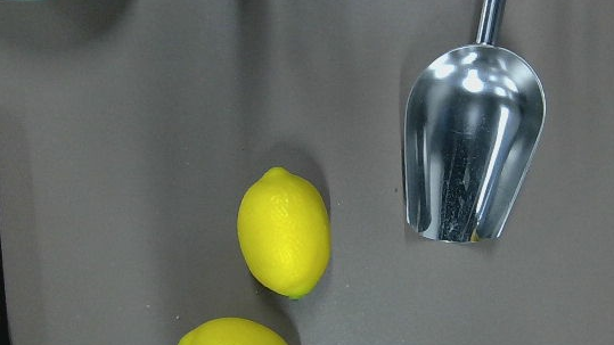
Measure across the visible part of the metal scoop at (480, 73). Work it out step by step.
Actual size ~ 7.7 cm
Edges: (437, 59), (542, 94)
Size in pixels = sqrt((542 - 437)**2 + (94 - 59)**2) = 111 px
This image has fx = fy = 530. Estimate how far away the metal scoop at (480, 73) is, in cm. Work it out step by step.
Distance from the camera = focal length * actual size / size in pixels = 530 * 7.7 / 111 = 36.8 cm
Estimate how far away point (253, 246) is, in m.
0.35
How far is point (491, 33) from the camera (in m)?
0.36
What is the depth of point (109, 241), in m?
0.41
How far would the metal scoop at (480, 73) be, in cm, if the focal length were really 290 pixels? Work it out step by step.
Distance from the camera = focal length * actual size / size in pixels = 290 * 7.7 / 111 = 20.1 cm
